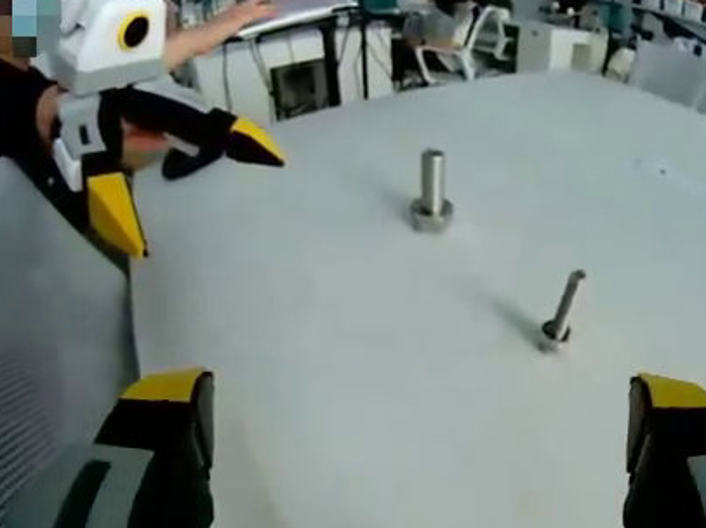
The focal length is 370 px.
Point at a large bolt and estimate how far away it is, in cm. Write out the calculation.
Location: (432, 212)
Edge pixels: (432, 150), (432, 231)
Apparent size = 231 - 150 = 81 px
Actual size: about 6.8 cm
Depth = focal length * actual size / apparent size = 370 * 6.8 / 81 = 31.1 cm
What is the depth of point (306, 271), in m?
0.269
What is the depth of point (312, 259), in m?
0.280
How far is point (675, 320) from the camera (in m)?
0.210
